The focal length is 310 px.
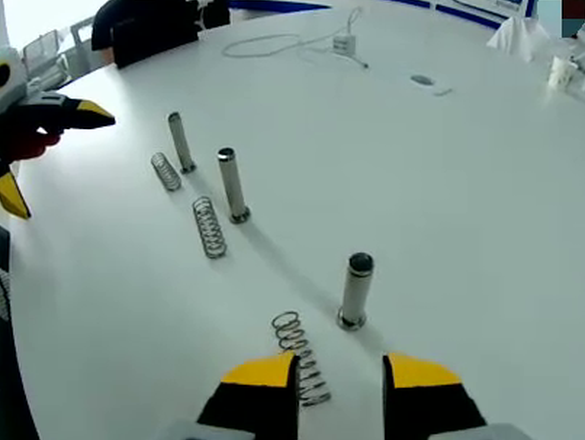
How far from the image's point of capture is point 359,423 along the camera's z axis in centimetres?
12.6

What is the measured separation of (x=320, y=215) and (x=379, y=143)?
0.118 m

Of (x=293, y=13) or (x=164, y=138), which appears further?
(x=293, y=13)

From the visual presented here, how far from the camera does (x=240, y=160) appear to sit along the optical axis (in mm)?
280

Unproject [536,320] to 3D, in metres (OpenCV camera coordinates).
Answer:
(0.158, 0.069, 0.147)

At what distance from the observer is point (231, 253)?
20.6cm

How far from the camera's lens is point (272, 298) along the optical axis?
18.1 cm

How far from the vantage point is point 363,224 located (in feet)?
0.712

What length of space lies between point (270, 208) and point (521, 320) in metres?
0.198

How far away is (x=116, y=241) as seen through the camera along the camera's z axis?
0.720 ft

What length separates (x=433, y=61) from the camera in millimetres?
500

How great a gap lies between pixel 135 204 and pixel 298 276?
0.533ft

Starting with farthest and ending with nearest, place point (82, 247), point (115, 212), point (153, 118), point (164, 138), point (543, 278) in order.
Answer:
point (153, 118) > point (164, 138) > point (115, 212) > point (82, 247) > point (543, 278)

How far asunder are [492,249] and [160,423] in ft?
0.812

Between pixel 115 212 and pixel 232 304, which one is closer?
pixel 232 304

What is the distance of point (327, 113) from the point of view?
1.100 ft

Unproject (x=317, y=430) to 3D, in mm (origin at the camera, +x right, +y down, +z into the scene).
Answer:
(8, 104, 125)

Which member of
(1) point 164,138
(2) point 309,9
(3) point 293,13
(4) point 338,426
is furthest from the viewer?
(2) point 309,9

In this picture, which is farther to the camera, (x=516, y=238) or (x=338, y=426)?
(x=516, y=238)

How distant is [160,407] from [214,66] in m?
0.526

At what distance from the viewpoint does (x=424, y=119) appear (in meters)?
0.324

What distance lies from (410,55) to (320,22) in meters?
0.372

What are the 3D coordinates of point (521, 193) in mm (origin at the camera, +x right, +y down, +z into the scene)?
(215, -24, 230)
